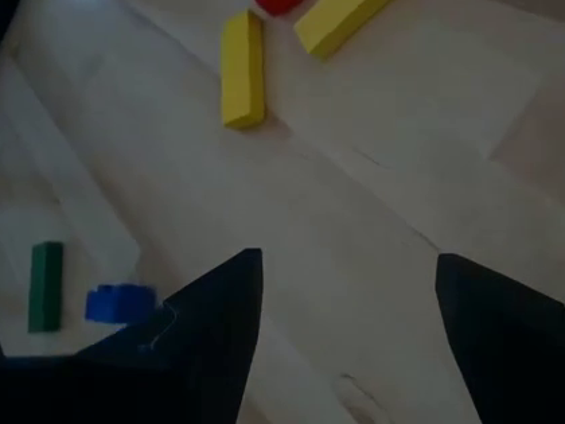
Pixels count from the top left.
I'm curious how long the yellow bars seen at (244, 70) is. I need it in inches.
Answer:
Approx. 3.1 inches
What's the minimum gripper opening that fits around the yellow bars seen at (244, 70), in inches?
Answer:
Approx. 1.1 inches
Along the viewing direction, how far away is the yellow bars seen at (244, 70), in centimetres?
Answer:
Approx. 27.2 centimetres
